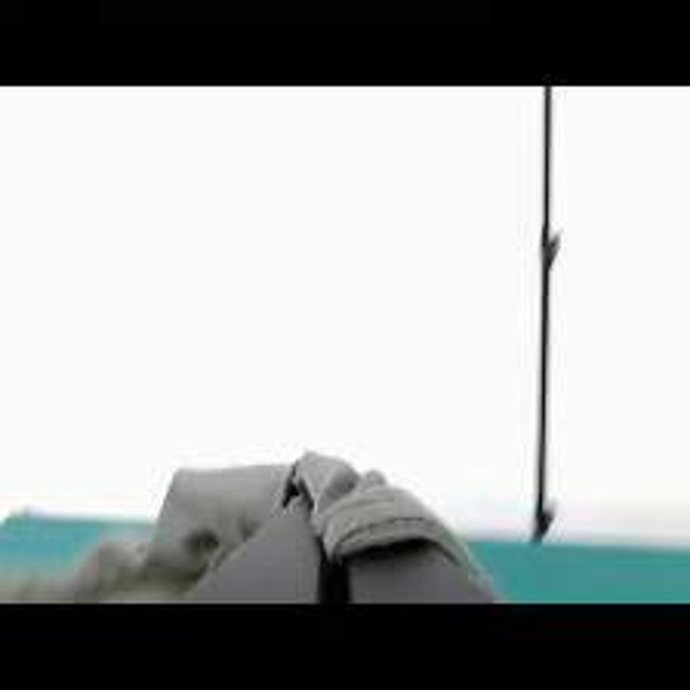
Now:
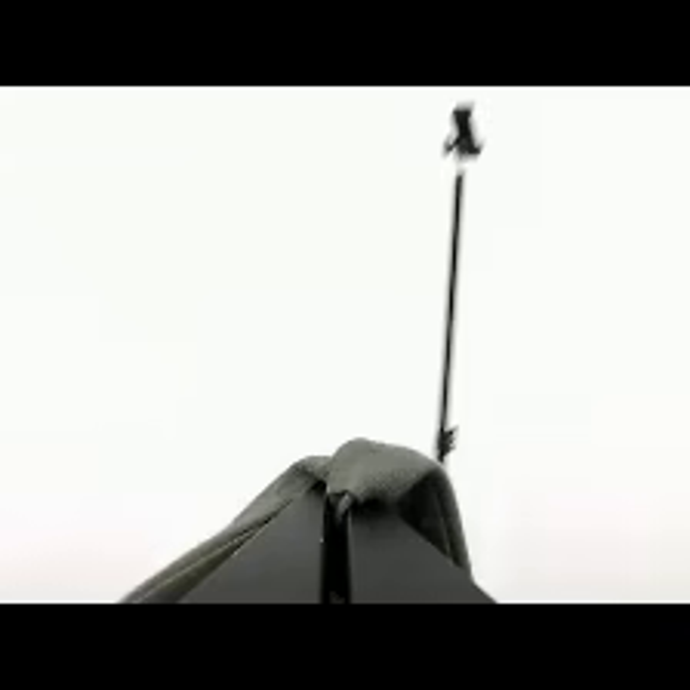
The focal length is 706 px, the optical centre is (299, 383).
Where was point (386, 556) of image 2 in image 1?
on the gripper
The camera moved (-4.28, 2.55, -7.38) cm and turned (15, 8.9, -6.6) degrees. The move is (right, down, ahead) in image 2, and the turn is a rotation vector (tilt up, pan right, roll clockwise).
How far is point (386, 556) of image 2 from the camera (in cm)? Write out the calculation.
Same point in image 1: it moves with the camera, so can't triangulate
Depth ≈ 14.6 cm
